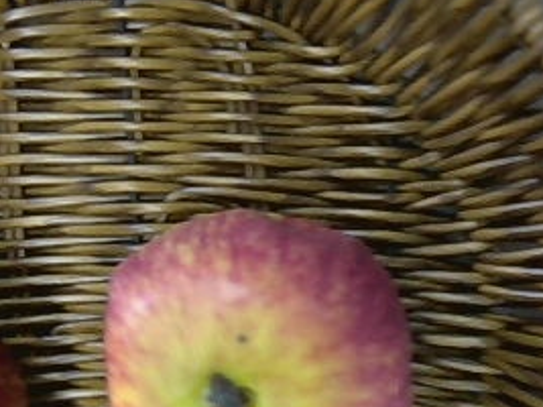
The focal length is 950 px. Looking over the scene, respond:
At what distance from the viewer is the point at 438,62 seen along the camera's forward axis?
239mm

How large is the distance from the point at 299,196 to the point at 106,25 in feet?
0.221

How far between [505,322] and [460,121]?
0.056 m

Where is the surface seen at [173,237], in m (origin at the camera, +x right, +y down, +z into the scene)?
(-0.022, 0.008, 0.218)

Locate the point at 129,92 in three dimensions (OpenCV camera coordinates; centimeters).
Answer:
(-3.7, -2.9, 26.3)

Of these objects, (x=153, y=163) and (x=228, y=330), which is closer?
(x=228, y=330)

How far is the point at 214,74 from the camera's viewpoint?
0.258 m

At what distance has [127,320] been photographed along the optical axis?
0.217 metres

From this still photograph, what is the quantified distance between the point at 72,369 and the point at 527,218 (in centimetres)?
13.3

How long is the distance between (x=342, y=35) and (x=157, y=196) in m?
0.067

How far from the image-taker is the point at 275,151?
0.261m

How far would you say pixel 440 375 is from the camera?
25.9cm

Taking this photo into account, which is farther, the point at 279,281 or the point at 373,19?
the point at 373,19

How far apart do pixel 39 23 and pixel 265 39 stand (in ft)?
0.195

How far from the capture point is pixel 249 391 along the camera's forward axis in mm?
206

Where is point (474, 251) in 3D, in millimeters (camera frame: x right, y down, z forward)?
(54, 13, 250)

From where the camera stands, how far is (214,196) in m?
0.261

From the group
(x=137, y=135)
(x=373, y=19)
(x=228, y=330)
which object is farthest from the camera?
(x=137, y=135)

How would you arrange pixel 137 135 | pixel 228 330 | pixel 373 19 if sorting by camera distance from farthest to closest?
1. pixel 137 135
2. pixel 373 19
3. pixel 228 330

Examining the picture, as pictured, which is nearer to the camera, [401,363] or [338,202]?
[401,363]

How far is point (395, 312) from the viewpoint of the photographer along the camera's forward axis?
22.0cm

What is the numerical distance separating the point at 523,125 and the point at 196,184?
89mm

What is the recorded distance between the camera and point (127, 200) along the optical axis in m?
0.266
